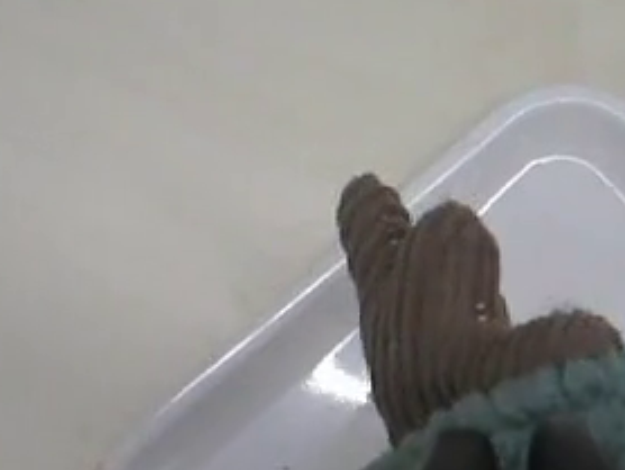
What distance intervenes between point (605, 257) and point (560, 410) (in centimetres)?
17.3

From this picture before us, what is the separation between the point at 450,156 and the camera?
311 millimetres

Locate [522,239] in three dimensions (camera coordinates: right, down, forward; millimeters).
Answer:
(59, 1, 307)

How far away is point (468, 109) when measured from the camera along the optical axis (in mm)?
317

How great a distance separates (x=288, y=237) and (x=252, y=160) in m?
0.025

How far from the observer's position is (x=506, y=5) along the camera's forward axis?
0.322 meters

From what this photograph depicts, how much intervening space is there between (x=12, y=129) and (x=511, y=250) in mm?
147

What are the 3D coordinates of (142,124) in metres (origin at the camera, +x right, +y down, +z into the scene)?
(-0.048, -0.032, 0.330)

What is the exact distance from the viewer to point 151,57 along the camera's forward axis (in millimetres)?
334

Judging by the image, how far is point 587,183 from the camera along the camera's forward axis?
1.005ft

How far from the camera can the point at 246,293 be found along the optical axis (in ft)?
1.035

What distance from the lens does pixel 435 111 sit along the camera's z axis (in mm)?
319

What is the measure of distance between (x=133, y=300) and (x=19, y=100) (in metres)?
0.069

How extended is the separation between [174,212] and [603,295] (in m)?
0.124

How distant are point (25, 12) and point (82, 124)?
3.9cm

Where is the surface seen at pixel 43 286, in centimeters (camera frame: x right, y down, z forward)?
(-7.4, 1.5, 32.5)

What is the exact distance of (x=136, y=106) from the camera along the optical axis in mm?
332

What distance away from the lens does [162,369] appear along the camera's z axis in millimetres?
315
